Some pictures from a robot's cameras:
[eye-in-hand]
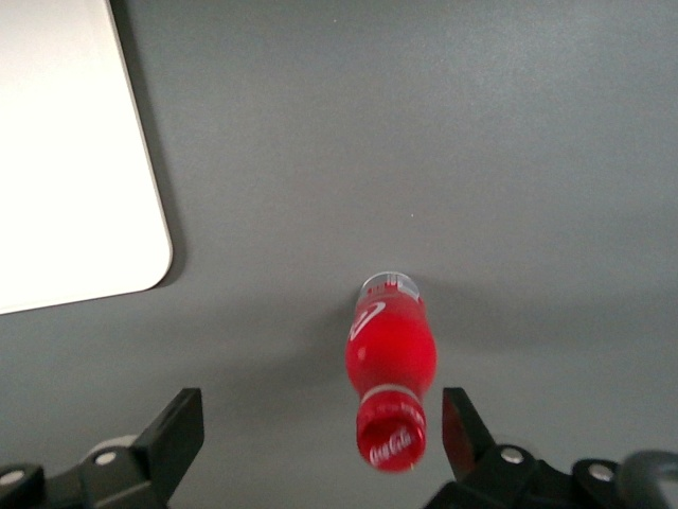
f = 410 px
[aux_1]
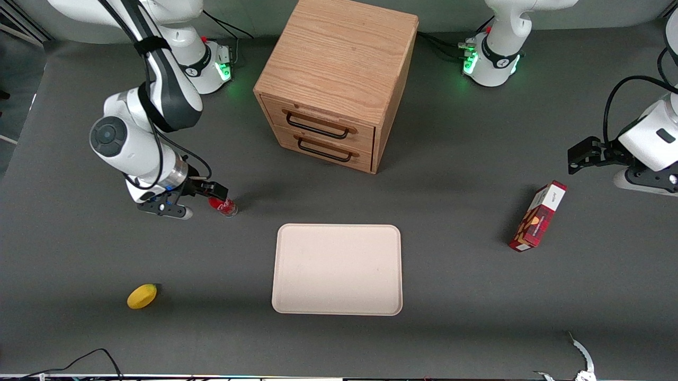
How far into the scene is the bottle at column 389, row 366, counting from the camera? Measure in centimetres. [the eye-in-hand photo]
18.7 centimetres.
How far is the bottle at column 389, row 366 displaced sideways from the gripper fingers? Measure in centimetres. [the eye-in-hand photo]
3.0 centimetres to the right.
